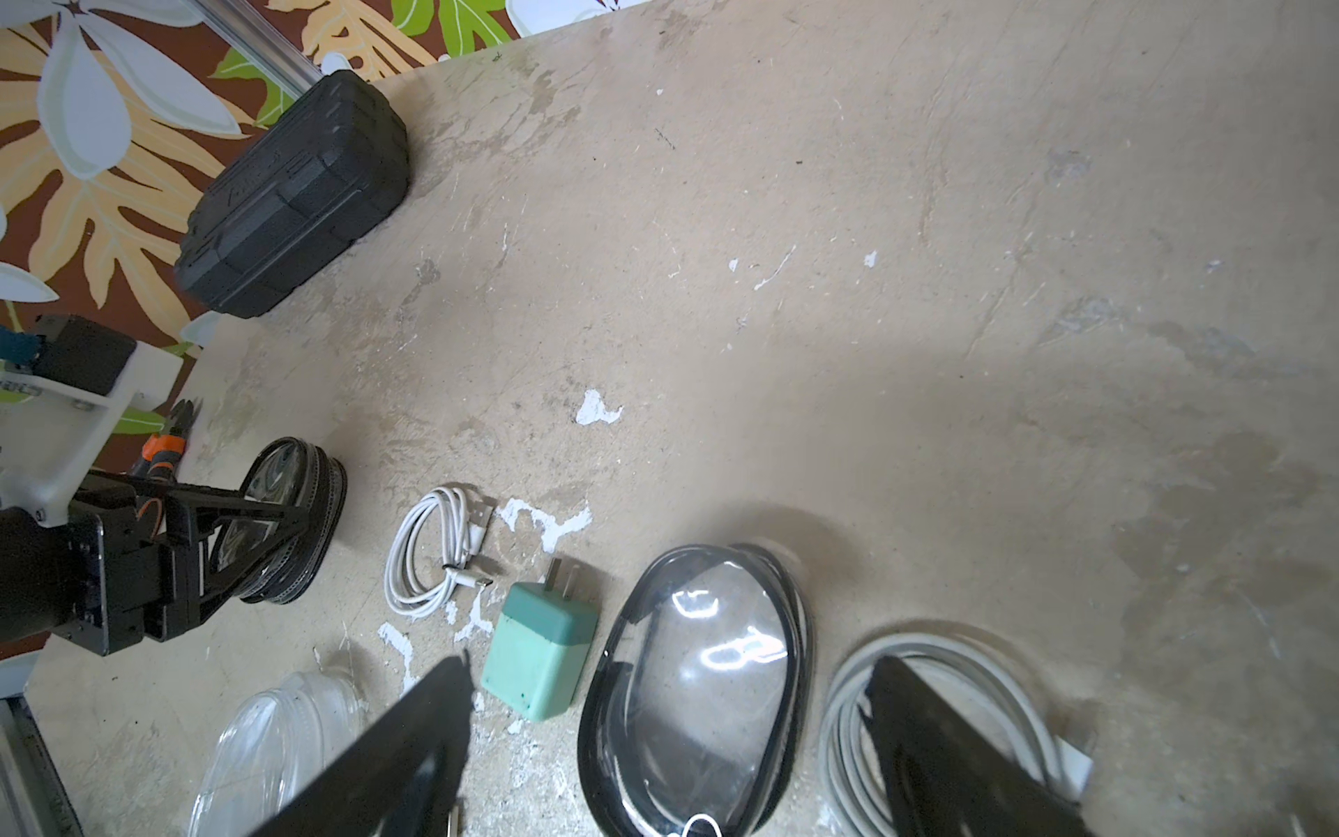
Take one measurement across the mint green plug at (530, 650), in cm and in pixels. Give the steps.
True span ≈ 4.4 cm
Edges: (493, 638), (581, 667)
Span in pixels = √((581 − 493)² + (667 − 638)²) = 93 px
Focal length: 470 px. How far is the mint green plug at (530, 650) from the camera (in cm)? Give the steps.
Distance = focal length × true span ÷ span in pixels = 470 × 4.4 ÷ 93 = 22.2 cm
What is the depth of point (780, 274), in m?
0.252
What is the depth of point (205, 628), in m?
0.369
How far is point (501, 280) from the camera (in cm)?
34.9
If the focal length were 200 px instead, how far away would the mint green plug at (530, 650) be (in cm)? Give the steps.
Distance = focal length × true span ÷ span in pixels = 200 × 4.4 ÷ 93 = 9.5 cm
